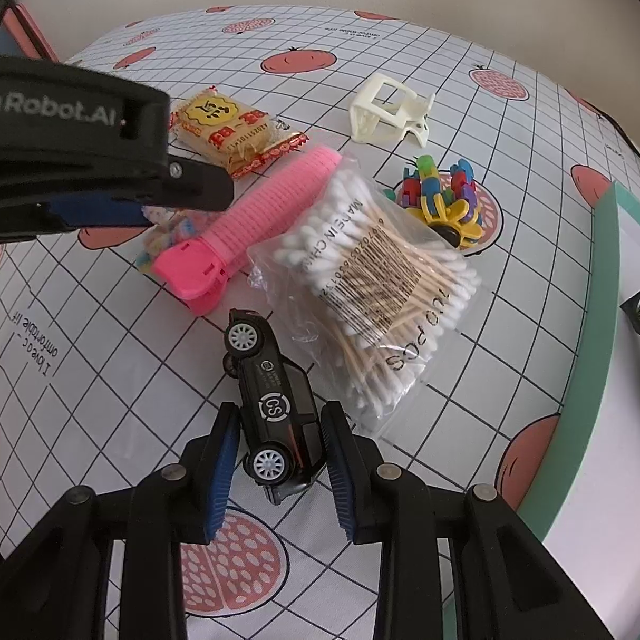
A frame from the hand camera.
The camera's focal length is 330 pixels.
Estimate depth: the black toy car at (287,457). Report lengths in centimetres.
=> Roughly 9.7 centimetres
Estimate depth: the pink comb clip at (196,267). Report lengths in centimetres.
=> Roughly 13.4 centimetres
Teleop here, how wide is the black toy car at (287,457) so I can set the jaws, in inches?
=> Roughly 1.0 inches
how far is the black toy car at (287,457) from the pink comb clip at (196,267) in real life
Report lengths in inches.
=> Roughly 3.3 inches
